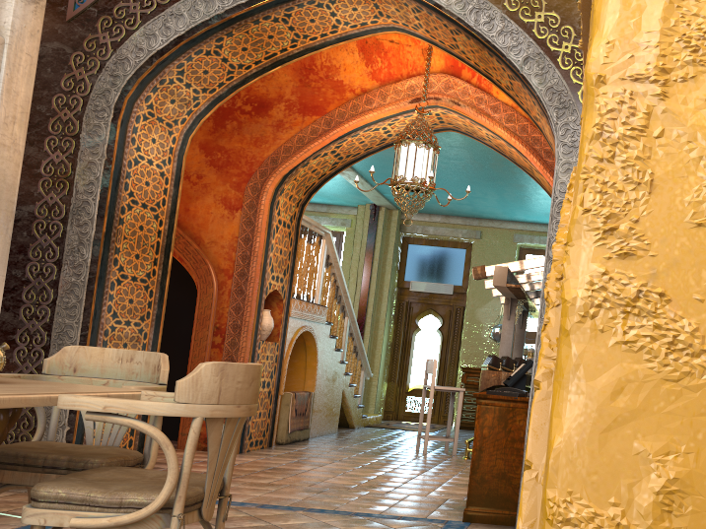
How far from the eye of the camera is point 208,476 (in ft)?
11.7

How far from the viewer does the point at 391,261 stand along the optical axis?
1804 cm

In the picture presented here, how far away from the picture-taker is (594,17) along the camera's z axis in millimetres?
997

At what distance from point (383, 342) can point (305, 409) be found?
559 centimetres

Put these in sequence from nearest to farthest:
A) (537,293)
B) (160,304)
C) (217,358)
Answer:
1. (160,304)
2. (217,358)
3. (537,293)

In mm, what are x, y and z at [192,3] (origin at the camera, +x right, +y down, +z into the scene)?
(-1249, -2091, 7644)

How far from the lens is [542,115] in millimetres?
7159

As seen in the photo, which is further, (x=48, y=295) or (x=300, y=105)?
(x=300, y=105)

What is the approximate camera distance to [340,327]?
14.3 m

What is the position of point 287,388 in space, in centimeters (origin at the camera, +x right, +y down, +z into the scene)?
(-91, 184, 1308)

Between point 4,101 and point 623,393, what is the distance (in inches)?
206

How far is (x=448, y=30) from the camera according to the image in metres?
7.58

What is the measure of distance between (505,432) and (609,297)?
5953mm

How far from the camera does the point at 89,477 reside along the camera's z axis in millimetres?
3718

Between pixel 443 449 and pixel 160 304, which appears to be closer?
pixel 160 304

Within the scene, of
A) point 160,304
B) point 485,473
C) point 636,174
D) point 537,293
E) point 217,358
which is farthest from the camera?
point 537,293

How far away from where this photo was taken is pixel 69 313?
297 inches

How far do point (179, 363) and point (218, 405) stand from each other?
27.7 ft

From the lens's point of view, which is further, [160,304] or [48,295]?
[160,304]

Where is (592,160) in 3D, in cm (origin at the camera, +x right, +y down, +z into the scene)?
(27, -12, 96)

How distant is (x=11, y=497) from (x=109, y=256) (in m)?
2.01

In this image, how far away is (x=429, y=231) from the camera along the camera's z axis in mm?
18217

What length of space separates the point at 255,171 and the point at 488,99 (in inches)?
114
